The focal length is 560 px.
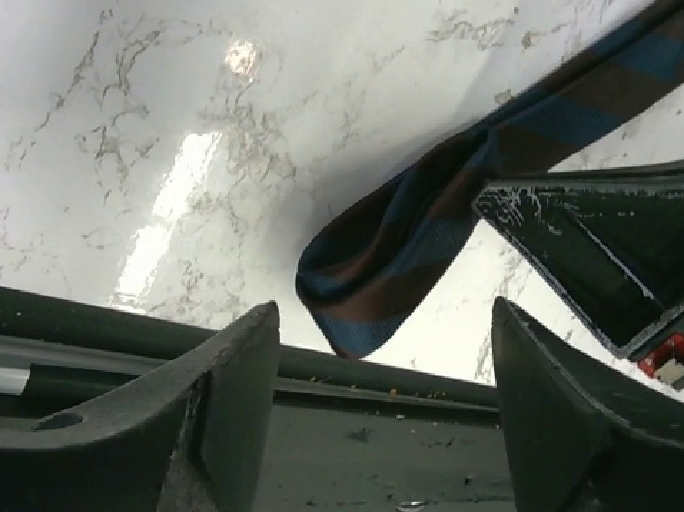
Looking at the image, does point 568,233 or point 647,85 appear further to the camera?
point 647,85

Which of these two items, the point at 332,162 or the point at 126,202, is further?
the point at 332,162

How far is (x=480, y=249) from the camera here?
0.275 m

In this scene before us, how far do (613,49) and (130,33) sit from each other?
20.1cm

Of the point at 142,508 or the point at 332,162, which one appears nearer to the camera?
the point at 142,508

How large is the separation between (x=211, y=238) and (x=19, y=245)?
0.060 meters

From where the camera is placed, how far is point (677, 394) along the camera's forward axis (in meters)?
0.480

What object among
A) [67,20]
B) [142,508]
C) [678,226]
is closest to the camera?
[142,508]

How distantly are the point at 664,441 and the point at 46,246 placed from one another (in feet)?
0.605

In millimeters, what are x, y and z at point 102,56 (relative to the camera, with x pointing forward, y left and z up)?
(167, 69, 58)

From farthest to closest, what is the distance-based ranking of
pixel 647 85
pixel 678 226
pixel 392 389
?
pixel 392 389
pixel 647 85
pixel 678 226

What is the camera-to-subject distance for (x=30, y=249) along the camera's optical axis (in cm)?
18.6

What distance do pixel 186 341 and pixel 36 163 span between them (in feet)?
0.291

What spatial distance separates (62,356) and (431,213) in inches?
5.70

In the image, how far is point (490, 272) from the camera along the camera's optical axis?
0.942ft

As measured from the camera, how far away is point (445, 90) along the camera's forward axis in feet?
0.728

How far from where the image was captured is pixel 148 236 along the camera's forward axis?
7.87 inches

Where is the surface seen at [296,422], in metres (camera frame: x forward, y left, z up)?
(0.276, 0.021, -0.081)

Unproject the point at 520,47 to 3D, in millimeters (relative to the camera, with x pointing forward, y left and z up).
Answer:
(227, -74, 87)

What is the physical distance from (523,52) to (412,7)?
5.9cm

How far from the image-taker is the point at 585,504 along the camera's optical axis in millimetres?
74

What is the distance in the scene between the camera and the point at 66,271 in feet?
0.636

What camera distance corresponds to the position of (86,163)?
18.0 cm
